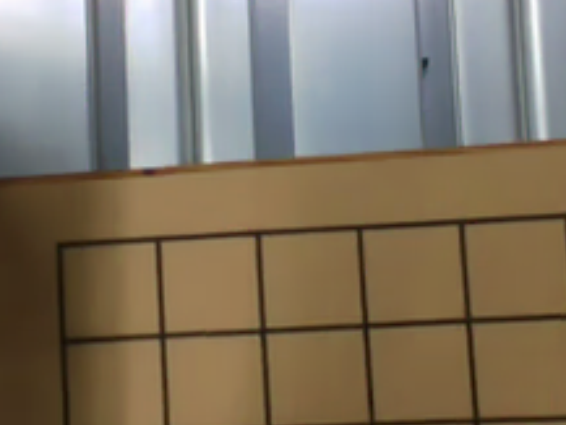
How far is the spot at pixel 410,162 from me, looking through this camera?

0.272 m

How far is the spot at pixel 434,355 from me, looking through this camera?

0.269 m

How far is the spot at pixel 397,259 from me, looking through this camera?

0.271 m

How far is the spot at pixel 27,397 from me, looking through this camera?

0.272 m

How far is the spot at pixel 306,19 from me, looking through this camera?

0.280 m

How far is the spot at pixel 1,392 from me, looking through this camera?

0.273 m

